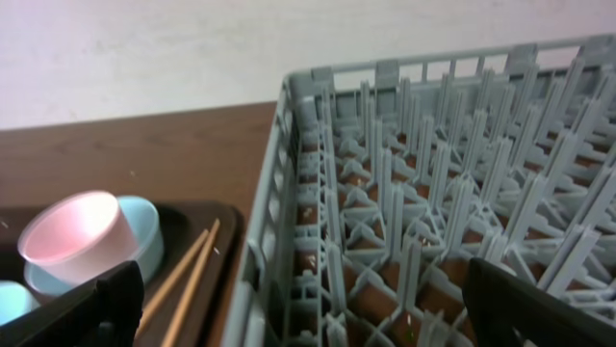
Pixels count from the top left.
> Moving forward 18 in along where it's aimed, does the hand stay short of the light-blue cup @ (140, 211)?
no
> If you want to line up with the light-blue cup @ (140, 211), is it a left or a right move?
left
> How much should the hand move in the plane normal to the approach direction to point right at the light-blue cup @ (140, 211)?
left: 7.2 in, down: 4.4 in
